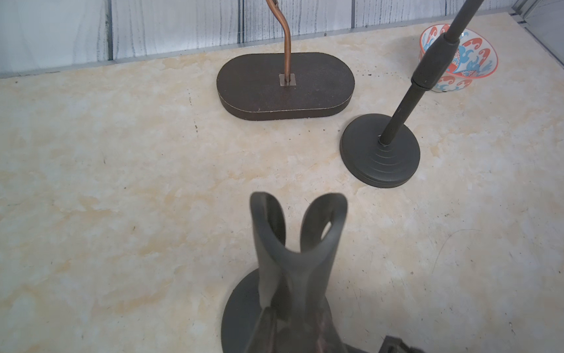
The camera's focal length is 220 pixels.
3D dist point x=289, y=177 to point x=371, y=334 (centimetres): 19.2
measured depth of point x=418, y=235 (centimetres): 27.0
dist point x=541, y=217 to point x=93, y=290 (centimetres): 55.9
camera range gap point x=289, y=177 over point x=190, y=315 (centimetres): 7.5
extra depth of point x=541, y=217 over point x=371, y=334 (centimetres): 6.1
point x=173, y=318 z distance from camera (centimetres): 22.6
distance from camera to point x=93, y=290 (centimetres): 23.7
